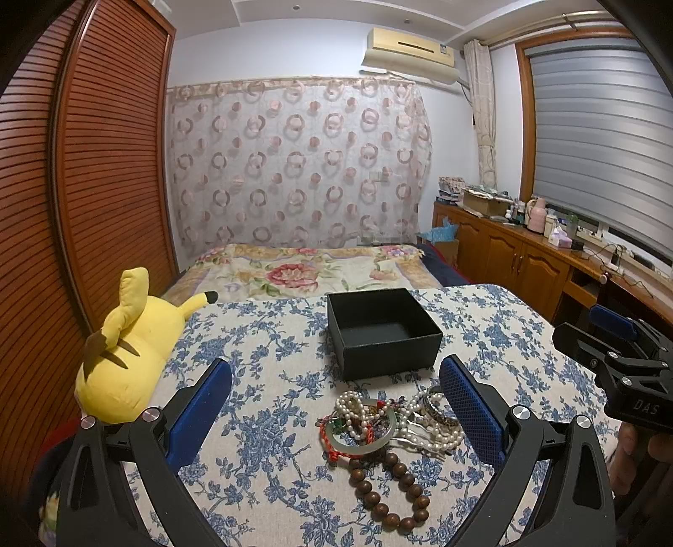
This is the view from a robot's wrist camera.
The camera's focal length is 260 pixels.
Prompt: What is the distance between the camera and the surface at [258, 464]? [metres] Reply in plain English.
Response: The camera sees the surface at [258, 464] at a depth of 0.197 metres.

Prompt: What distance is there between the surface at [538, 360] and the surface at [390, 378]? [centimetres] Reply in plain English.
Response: The direct distance between the surface at [538, 360] and the surface at [390, 378] works out to 25.4 centimetres.

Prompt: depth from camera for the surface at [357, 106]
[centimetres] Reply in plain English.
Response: From the lens, the surface at [357, 106] is about 178.7 centimetres away.

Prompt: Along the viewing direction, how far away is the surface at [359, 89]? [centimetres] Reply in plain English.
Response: The surface at [359, 89] sits 171.7 centimetres from the camera.

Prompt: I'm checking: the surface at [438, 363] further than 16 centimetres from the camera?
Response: yes

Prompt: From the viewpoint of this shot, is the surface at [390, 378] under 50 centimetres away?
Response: yes

